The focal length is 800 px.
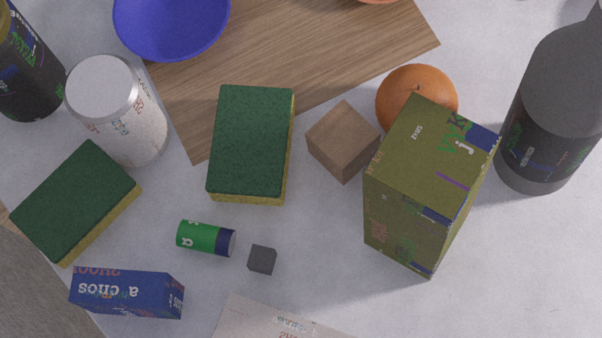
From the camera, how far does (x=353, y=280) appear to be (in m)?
0.729

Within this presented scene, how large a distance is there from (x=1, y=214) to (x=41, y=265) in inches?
13.73

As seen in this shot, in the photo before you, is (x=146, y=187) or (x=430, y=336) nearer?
(x=430, y=336)

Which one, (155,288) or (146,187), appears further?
(146,187)

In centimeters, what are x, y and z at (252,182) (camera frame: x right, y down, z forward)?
(-4.4, 1.2, 72.9)

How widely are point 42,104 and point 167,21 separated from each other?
151 mm

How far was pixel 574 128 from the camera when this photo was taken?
58.1 cm

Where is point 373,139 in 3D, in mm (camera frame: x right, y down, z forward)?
(65, -26, 720)

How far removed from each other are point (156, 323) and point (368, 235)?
21.0 cm

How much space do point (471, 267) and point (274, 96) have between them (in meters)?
0.241

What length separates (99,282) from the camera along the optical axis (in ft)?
2.219

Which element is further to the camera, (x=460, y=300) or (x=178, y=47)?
(x=178, y=47)

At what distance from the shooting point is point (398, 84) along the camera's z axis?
715 millimetres

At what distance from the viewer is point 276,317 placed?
69.9 centimetres

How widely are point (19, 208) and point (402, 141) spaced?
39.0cm

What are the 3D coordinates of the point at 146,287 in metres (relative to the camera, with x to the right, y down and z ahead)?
(-0.129, 0.099, 0.672)

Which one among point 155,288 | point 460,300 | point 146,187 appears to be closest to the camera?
point 155,288

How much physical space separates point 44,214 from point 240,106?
20.6 centimetres

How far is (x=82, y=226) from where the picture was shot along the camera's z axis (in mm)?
736

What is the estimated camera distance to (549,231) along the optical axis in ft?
2.392

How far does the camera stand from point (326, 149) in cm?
72.0

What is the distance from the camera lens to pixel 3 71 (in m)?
0.703

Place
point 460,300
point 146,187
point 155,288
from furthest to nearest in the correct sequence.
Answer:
1. point 146,187
2. point 460,300
3. point 155,288
